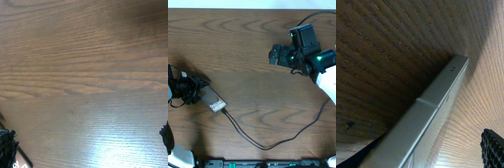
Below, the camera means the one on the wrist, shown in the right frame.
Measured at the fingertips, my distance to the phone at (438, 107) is 2 inches.
